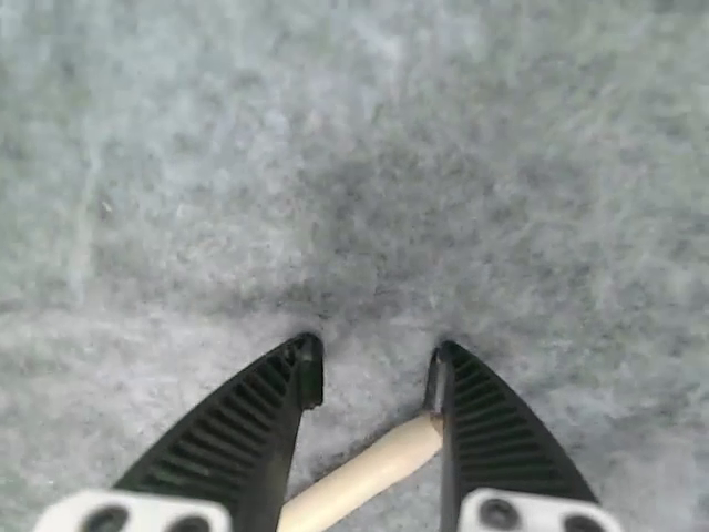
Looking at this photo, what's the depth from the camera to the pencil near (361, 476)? 12.8 cm
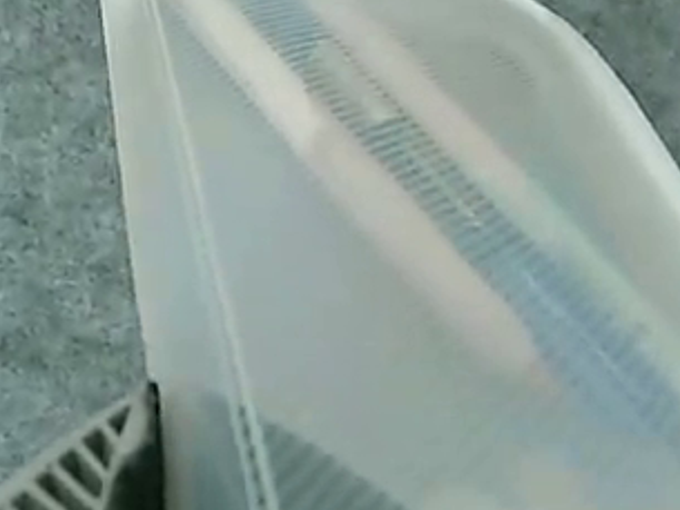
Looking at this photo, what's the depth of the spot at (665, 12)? 31.1 cm
